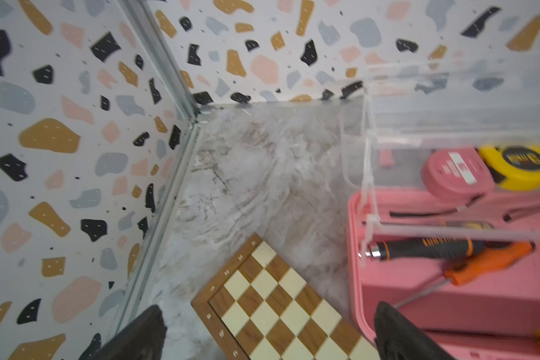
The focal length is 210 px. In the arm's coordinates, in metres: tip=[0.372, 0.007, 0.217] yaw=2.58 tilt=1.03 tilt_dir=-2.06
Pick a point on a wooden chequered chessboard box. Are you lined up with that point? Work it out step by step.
Wooden chequered chessboard box: pixel (284, 317)
Spot straight below the gripper: (288, 326)
Offset right in the image: about -0.004 m
Offset up in the image: about 0.008 m
Image right, in the arm's axes = (cos(yaw), sin(yaw)) = (cos(2.58), sin(2.58)) = (-0.846, 0.533)
Image up, in the arm's axes = (-sin(yaw), cos(yaw)) = (-0.533, -0.846)
Move = offset right * image right + offset up * image up = -0.004 * (-0.846, 0.533) + 0.008 * (-0.533, -0.846) = (-0.001, -0.009) m
Goal = tip + move = (0.372, 0.007) + (-0.001, -0.009) = (0.371, -0.002) m
Distance to move = sqrt((-0.001)^2 + (-0.009)^2) = 0.009 m
Lined up (within 0.02 m)? 0.009 < 0.02, so yes
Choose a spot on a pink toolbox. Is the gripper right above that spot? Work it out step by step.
Pink toolbox: pixel (460, 301)
Spot straight below the gripper: (288, 326)
Offset right in the image: about 0.209 m
Offset up in the image: about 0.023 m
Image right, in the arm's axes = (cos(yaw), sin(yaw)) = (cos(2.58), sin(2.58)) = (-0.846, 0.533)
Image up, in the arm's axes = (-sin(yaw), cos(yaw)) = (-0.533, -0.846)
Move = offset right * image right + offset up * image up = 0.209 * (-0.846, 0.533) + 0.023 * (-0.533, -0.846) = (-0.189, 0.092) m
Goal = tip + move = (0.372, 0.007) + (-0.189, 0.092) = (0.183, 0.099) m
Distance to move = sqrt((-0.189)^2 + 0.092^2) = 0.210 m
Lined up (within 0.02 m)? 0.210 >= 0.02, so no
